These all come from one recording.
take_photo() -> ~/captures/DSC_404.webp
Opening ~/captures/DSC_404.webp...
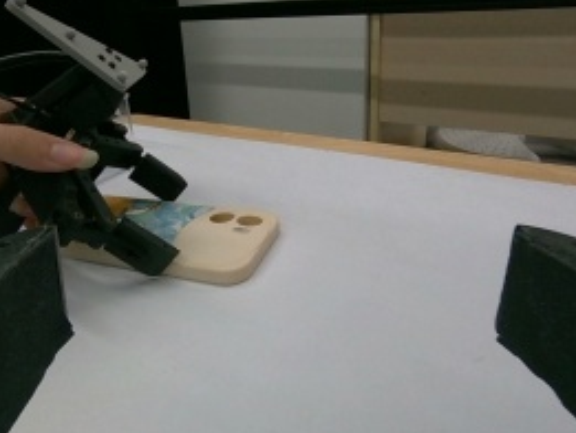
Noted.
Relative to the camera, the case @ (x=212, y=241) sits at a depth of 312 mm.
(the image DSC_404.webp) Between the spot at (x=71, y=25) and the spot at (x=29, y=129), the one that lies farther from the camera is the spot at (x=71, y=25).
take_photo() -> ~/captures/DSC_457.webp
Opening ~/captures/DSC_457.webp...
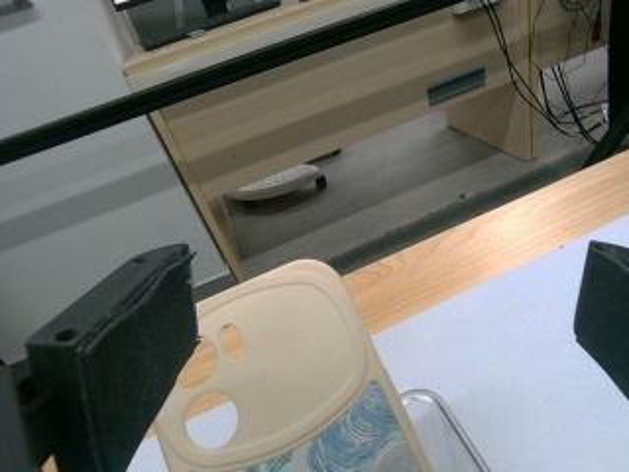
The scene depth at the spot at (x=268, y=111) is 1253 mm.
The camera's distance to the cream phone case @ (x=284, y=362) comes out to 154 mm.
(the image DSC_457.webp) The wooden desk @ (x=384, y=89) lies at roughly 1317 mm from the camera.
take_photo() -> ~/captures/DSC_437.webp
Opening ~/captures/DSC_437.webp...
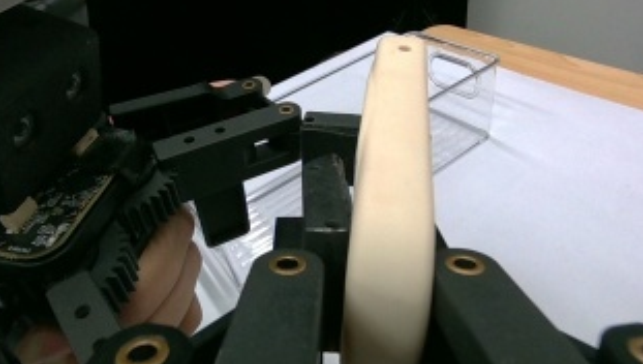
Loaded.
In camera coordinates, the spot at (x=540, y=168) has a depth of 356 mm.
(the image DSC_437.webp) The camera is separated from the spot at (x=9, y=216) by 92 mm.
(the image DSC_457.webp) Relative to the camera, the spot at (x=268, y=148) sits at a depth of 1310 mm.
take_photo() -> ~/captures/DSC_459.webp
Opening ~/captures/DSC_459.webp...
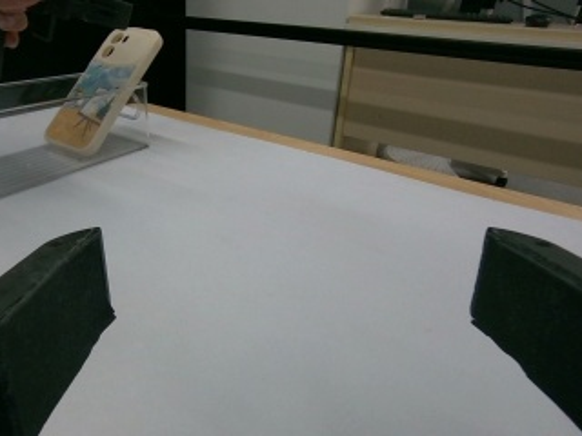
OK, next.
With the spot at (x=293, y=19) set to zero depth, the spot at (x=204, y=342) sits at -1240 mm.
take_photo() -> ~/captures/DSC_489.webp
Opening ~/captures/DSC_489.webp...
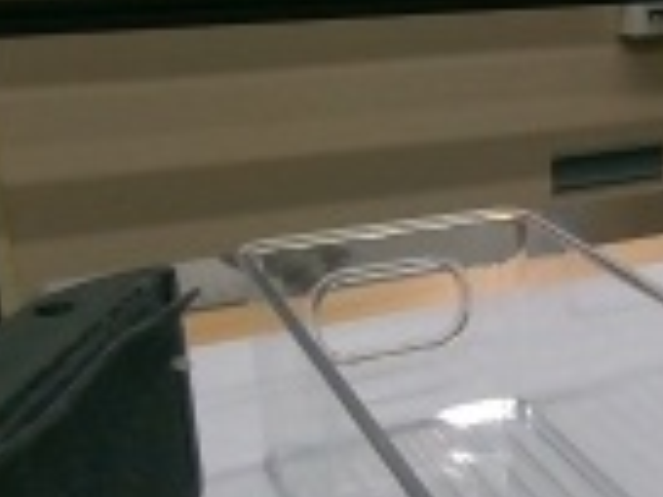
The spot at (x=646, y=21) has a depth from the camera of 1618 mm.
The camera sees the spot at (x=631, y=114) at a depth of 1677 mm.
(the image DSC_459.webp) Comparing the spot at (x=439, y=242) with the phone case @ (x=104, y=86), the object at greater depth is the phone case @ (x=104, y=86).
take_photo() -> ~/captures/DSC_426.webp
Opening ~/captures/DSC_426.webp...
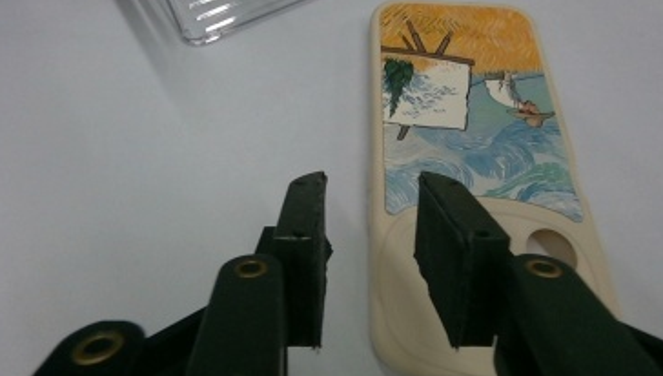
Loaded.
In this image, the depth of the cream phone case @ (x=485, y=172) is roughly 148 mm.
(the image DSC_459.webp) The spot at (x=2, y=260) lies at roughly 249 mm from the camera.
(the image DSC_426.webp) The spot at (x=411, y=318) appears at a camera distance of 131 mm.
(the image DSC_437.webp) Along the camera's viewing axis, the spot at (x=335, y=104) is 471 mm out.
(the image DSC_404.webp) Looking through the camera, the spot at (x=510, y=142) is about 1847 mm away.
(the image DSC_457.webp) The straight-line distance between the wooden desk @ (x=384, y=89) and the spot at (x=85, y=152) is 866 mm.
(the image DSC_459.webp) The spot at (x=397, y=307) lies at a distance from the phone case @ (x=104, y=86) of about 379 mm.
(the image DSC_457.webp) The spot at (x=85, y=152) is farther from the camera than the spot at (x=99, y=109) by 294 mm.
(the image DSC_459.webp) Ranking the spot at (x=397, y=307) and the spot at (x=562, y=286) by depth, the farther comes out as the spot at (x=397, y=307).
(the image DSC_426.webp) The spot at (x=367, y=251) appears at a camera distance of 149 mm.
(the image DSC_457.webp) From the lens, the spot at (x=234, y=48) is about 1104 mm away.
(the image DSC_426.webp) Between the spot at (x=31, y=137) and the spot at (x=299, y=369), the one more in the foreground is the spot at (x=299, y=369).
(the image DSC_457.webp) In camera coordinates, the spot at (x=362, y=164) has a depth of 1972 mm.
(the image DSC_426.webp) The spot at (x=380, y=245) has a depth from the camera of 142 mm.
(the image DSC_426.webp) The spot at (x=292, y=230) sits 77 mm from the camera.
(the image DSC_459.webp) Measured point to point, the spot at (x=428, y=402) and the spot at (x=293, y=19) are 1500 mm apart.
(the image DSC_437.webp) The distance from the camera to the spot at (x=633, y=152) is 352 mm.
